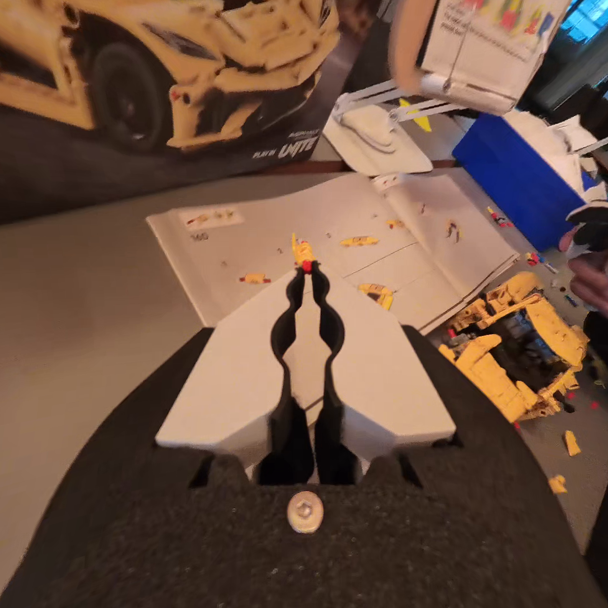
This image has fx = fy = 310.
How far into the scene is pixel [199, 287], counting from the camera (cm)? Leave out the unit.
22.7
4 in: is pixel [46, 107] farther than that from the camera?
yes
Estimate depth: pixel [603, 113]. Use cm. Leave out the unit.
304.9
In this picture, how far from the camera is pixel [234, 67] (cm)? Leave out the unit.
21.0
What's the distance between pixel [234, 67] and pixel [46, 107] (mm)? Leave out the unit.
116
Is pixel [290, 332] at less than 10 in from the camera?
yes
